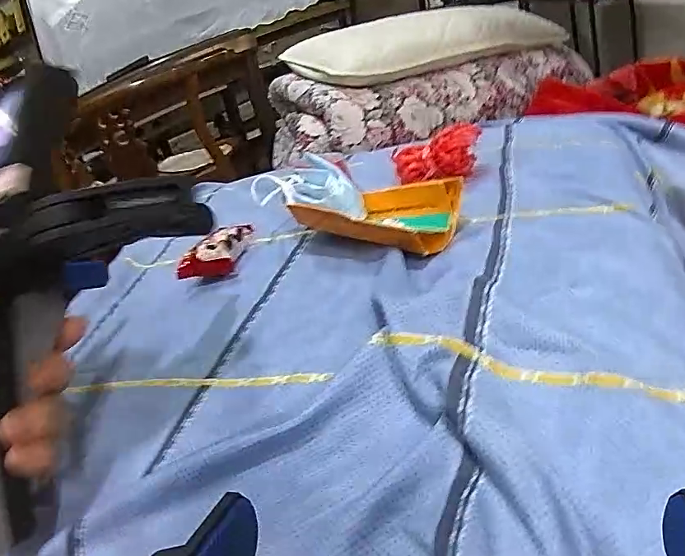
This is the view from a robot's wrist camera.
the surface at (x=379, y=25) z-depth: 1200 mm.
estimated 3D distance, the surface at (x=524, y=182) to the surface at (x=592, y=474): 251 mm.
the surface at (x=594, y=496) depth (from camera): 132 mm.
